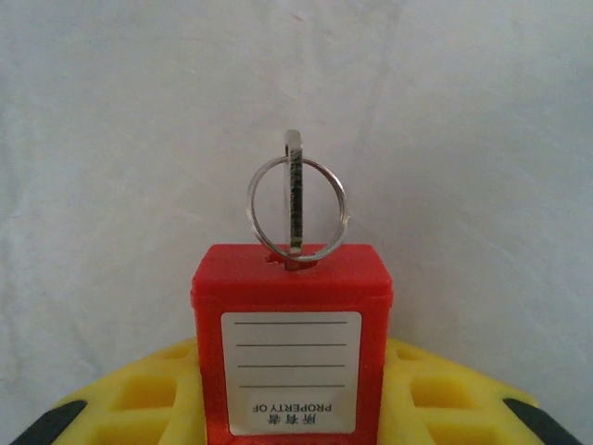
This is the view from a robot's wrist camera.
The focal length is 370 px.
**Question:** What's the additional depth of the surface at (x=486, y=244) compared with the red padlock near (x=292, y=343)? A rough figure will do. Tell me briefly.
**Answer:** Approximately 25mm.

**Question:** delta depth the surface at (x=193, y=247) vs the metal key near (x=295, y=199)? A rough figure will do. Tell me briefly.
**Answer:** 48mm.

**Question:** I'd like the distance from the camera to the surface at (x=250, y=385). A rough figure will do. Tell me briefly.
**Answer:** Looks like 71mm.

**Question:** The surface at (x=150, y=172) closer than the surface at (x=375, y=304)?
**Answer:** no

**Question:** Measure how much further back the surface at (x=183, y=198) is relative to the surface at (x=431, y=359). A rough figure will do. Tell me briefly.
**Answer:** Roughly 39mm.

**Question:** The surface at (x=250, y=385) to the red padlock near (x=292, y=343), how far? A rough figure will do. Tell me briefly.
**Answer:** 13mm

